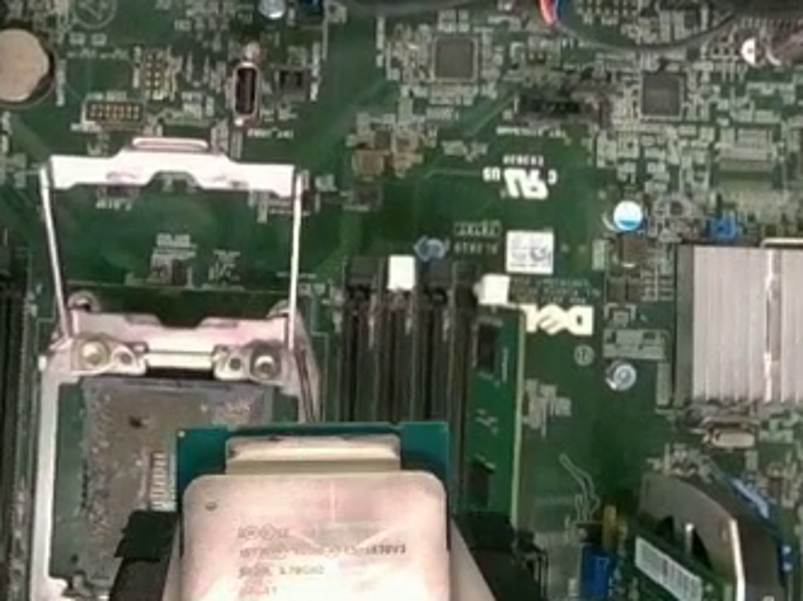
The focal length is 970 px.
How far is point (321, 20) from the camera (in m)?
0.27
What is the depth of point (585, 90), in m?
0.27
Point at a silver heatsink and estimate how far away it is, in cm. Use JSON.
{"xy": [767, 316], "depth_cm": 25.2}
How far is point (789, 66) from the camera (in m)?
0.27
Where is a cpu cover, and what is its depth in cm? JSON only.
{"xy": [173, 170], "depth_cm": 25.5}
